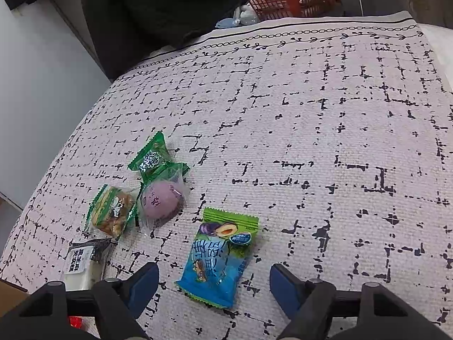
**How far does the blue-green plum packet at column 218, row 258 extend at its longest? (Unit: centimeters)**
6.2

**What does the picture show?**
A gripper reaches over several small wrapped packets on a surface covered with a white, dark-patterned cloth.

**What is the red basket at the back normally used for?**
Holding or carrying things.

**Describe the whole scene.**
Several small wrapped packets lie on a white cloth with a broken dark grid pattern, with a blue and green one between the two gripper fingers. The others are grouped to the left, including a purple one and a white one. Dark fabric and part of a red basket can be seen at the back.

